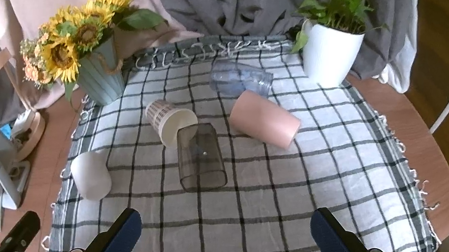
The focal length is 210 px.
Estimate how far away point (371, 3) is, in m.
0.32
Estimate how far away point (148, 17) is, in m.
0.40
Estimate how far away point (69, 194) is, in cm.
33.0
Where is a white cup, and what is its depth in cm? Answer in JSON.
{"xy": [91, 176], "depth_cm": 29.3}
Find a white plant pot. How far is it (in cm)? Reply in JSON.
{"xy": [330, 50], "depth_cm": 36.3}
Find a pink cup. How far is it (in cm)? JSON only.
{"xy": [255, 116], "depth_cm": 32.8}
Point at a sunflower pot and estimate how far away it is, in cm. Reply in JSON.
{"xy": [100, 79], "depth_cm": 40.6}
